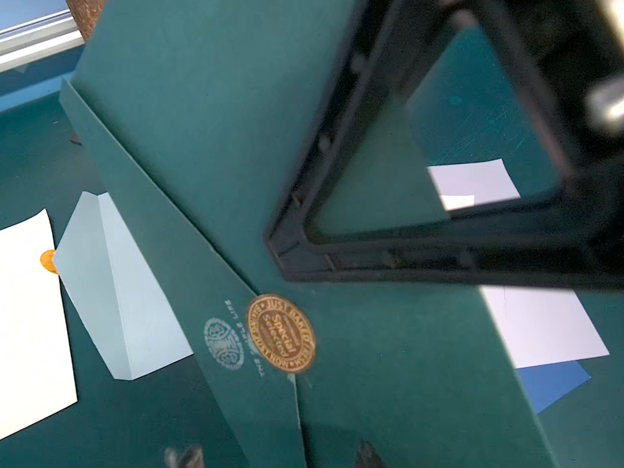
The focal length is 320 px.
the dark green envelope at (212,101) lateral side: left
the dark green envelope at (212,101) camera range: 10.0 centimetres
gripper tip distance to the gold seal at (280,333): 3.3 centimetres
Tool tip up/down in camera frame to the dark green envelope at (212,101): up
